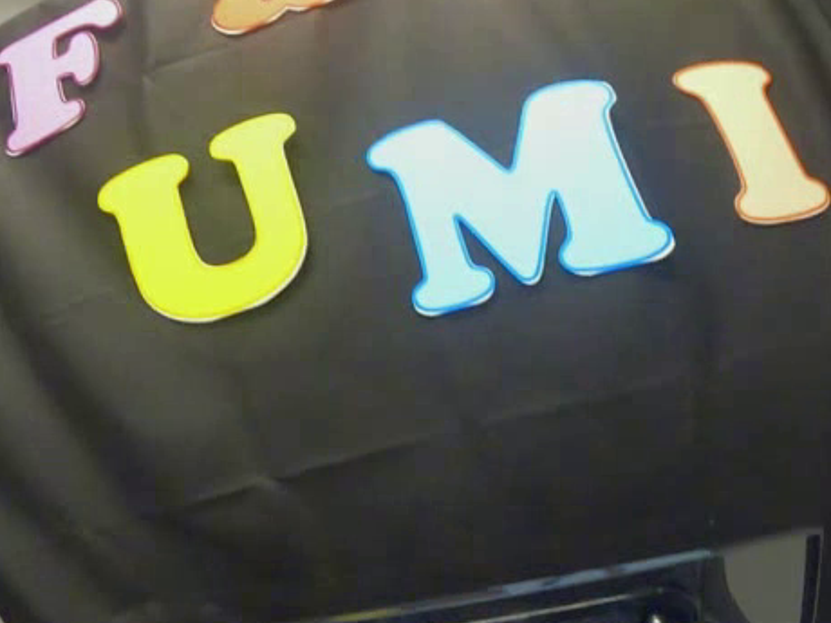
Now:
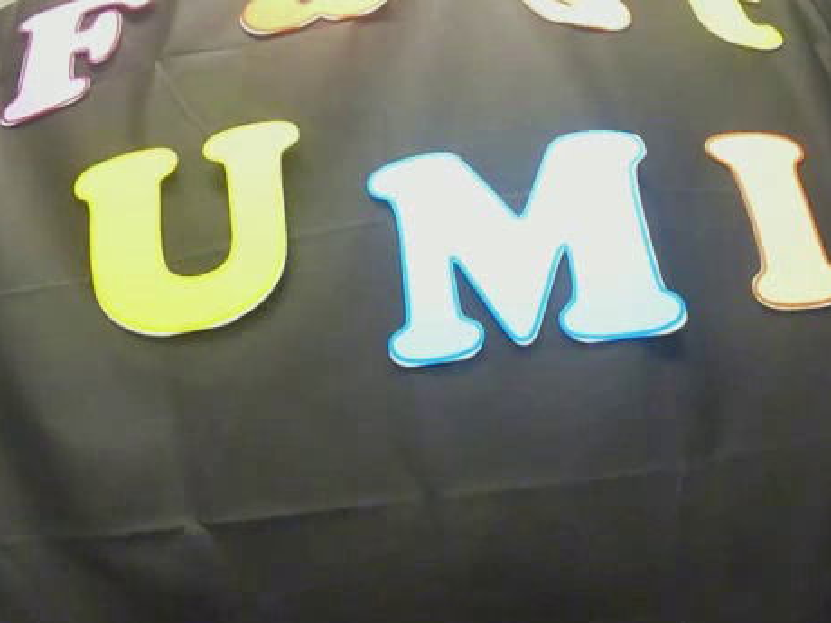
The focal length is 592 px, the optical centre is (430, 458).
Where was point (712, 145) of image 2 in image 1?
[680, 79]
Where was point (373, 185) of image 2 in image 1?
[372, 159]
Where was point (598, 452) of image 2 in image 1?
[613, 372]
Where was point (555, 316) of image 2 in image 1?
[555, 255]
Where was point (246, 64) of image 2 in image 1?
[229, 63]
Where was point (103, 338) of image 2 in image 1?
[155, 333]
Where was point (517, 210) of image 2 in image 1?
[506, 164]
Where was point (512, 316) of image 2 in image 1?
[516, 260]
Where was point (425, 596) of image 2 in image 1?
[481, 515]
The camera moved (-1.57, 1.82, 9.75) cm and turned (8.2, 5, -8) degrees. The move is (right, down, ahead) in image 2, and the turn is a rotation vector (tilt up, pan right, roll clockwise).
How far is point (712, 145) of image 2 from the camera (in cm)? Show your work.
Match in image 1: (680, 79)
Lens distortion: too large to triangulate
Depth by eye ≈ 63.1 cm
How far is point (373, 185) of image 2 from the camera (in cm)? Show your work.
Match in image 1: (372, 159)
Lens distortion: too large to triangulate
Depth by eye ≈ 65.0 cm
